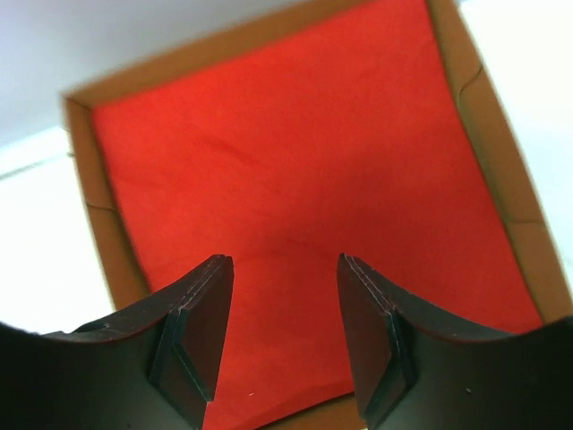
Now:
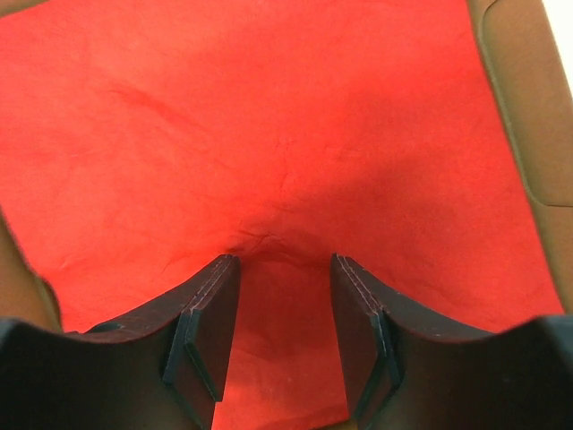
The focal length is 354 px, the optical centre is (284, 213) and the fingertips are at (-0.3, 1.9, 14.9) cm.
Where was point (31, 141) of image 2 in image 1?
[146, 175]
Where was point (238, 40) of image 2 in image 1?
[289, 106]
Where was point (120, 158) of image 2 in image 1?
[204, 186]
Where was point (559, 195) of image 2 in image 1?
[523, 216]
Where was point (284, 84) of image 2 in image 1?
[320, 135]
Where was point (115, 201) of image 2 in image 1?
[199, 216]
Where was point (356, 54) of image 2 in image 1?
[372, 117]
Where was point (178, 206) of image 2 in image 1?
[242, 219]
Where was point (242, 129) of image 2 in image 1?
[289, 165]
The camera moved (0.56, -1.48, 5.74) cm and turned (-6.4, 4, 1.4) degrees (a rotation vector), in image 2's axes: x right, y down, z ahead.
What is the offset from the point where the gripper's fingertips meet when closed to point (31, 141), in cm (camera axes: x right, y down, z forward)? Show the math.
Match in image 1: (146, 175)
Lens distortion: small
With the camera's turn undone = (146, 175) rotated by (6.4, -4, -1.4) degrees = (112, 136)
Shift in x = 112 - 31 = 81 px
Pixels from centre = 112 - 284 = -172 px
Depth = (focal length * move right - pixels from centre * move ahead) / shift = (354 * 0.56 - (-172) * 5.74) / 81 = (198.24 - (-987.28)) / 81 = 1185.52 / 81 = 14.6 cm
Right of the camera: about -10.6 cm
Down from the camera: about -3.0 cm
Offset = (right, down, depth) - fingertips = (-10.6, -3.0, 14.6) - (-0.3, 1.9, 14.9) = (-10.3, -4.9, -0.3) cm
Between the fingers? no
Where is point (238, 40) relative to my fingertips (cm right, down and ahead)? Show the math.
Match in image 1: (289, 106)
Lens distortion: small
With the camera's turn undone = (289, 106) rotated by (6.4, -4, -1.4) degrees = (261, 61)
Shift in x = 261 - 238 = 23 px
Pixels from centre = 261 - 284 = -23 px
Depth = (focal length * move right - pixels from centre * move ahead) / shift = (354 * 0.56 - (-23) * 5.74) / 23 = (198.24 - (-132.02)) / 23 = 330.26 / 23 = 14.4 cm
Right of the camera = (x - centre x) * depth / focal length = (238 - 284) * 14.4 / 354 = -1.9 cm
Down from the camera = (y - centre y) * depth / focal length = (40 - 213) * 14.4 / 354 = -7.0 cm
Offset = (right, down, depth) - fingertips = (-1.9, -7.0, 14.4) - (-0.3, 1.9, 14.9) = (-1.6, -8.9, -0.5) cm
Between the fingers? no
